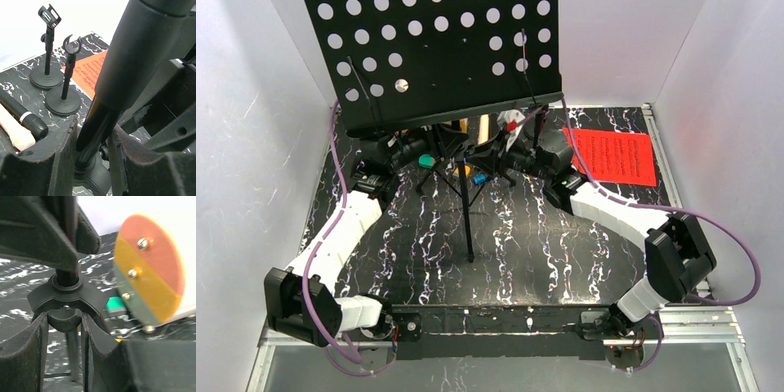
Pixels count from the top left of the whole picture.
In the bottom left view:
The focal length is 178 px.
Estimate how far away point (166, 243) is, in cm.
28.6
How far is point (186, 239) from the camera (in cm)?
27.4
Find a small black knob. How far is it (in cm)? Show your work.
Pixel: (65, 318)
Edges: (65, 307), (65, 332)
Apparent span = 332 - 307 = 25 px
Actual span ≈ 2.0 cm
Depth = focal length · actual span / apparent span = 178 · 2.0 / 25 = 14.2 cm
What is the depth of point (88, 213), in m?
0.688
